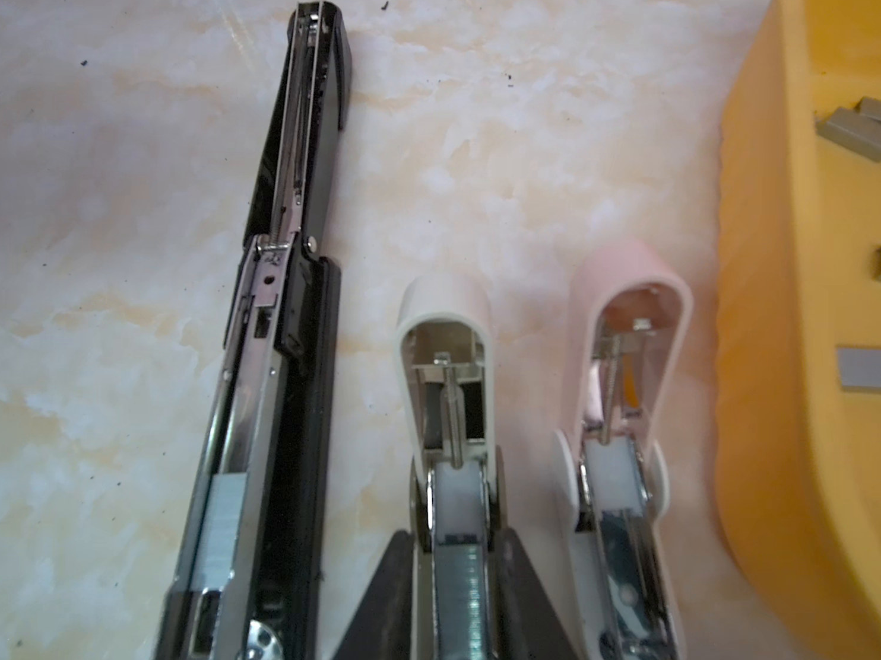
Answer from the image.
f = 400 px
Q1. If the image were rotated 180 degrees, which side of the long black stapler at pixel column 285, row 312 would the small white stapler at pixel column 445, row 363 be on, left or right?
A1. left

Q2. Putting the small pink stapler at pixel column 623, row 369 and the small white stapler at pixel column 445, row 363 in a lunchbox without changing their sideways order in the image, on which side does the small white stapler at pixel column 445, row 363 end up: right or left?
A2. left

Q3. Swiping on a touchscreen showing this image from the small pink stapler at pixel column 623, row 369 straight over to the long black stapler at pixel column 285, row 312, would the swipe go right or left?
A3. left

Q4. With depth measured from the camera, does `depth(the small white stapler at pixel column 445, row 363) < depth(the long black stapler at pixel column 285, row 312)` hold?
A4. yes

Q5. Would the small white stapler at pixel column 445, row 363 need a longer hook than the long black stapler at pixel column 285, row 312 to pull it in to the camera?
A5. no

